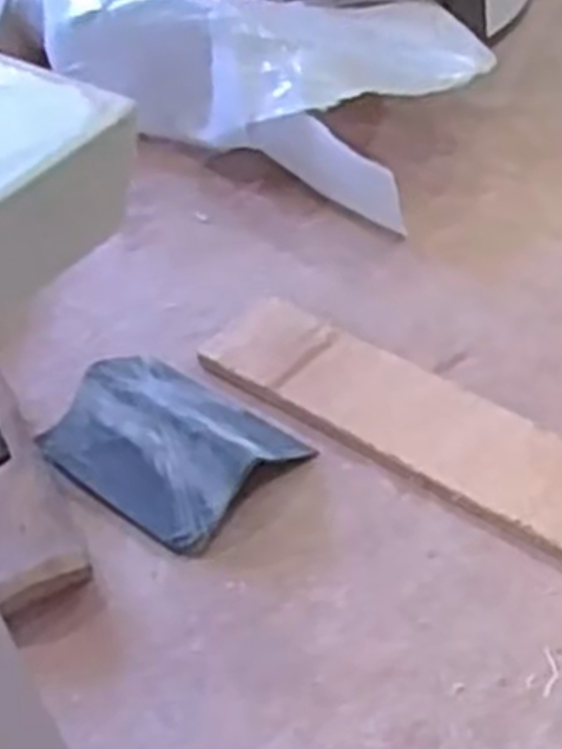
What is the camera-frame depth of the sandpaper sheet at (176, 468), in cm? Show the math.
Opposite edges: (37, 438), (316, 454)
Physical size parallel to the image plane ≈ 14.3 cm
Apparent size = √((316 − 37)² + (454 − 438)²) = 279 px
Focal length ≈ 1150 px
Depth = focal length × physical size ÷ apparent size = 1150 × 14.3 ÷ 279 = 58.9 cm
